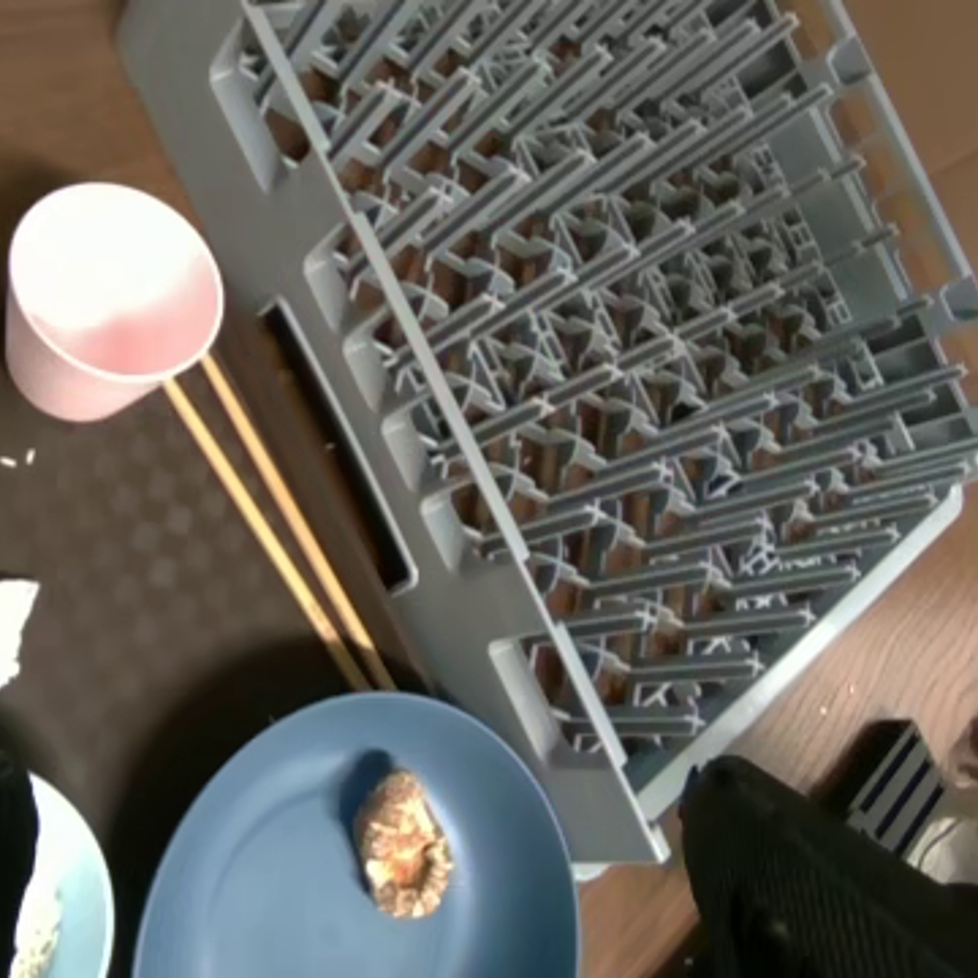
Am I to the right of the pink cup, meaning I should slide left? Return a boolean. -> True
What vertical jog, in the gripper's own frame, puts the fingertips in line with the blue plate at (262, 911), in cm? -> Down by 25 centimetres
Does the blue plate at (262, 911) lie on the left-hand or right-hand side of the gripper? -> Left
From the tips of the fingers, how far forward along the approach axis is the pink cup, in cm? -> 29 centimetres
